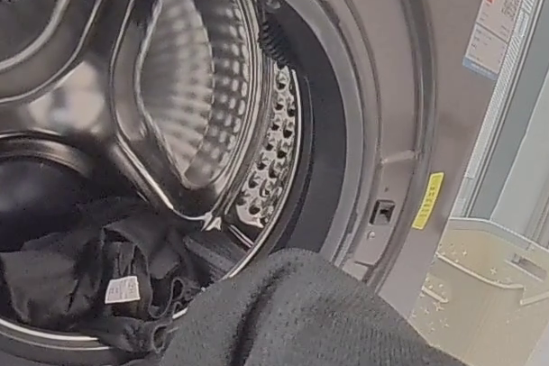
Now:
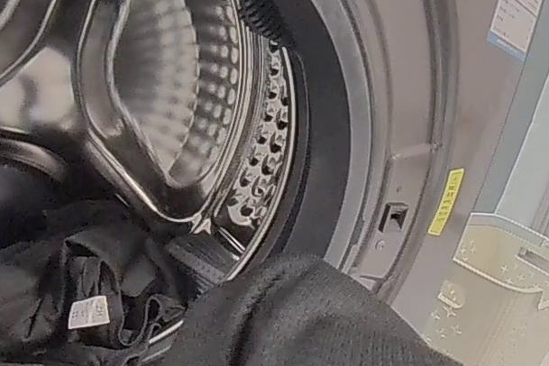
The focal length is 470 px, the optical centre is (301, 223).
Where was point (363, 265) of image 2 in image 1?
[355, 253]
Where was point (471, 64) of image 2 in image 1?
[448, 85]
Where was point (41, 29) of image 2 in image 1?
[78, 46]
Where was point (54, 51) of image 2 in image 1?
[88, 65]
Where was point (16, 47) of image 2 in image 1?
[55, 61]
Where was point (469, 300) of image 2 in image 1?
[454, 295]
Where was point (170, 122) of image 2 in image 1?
[184, 128]
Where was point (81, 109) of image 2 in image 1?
[112, 116]
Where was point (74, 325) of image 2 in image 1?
[110, 300]
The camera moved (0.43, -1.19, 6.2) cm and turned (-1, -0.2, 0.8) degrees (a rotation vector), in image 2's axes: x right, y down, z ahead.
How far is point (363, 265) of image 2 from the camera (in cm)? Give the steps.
Match in image 1: (355, 253)
Lens distortion: small
Corrected for the turn = (355, 253) rotated by (1, 0.2, -0.8) degrees = (357, 244)
Shift in y = 244 - 265 = -21 px
Pixels from centre = 244 - 223 = 21 px
Depth = (focal length * move down - pixels from centre * move ahead) / shift = (470 * (-1.19) - 21 * 6.2) / (-21) = (-559.3 - 130.2) / (-21) = -689.5 / (-21) = 32.8 cm
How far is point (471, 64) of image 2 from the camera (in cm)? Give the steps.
Match in image 1: (448, 85)
Lens distortion: too large to triangulate
Depth by eye ≈ 29.7 cm
